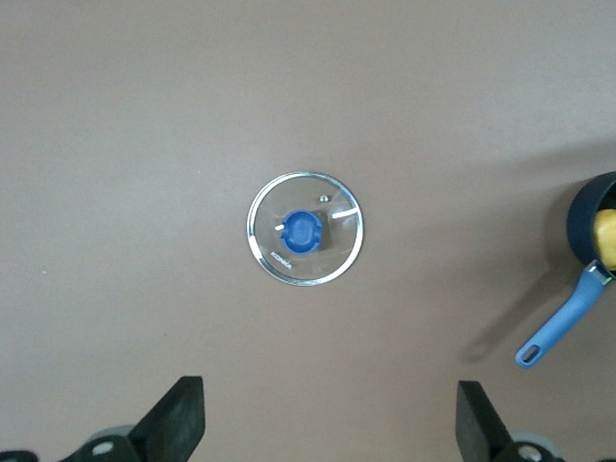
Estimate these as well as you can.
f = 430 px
The blue knob sits 44.3 centimetres from the gripper's fingertips.
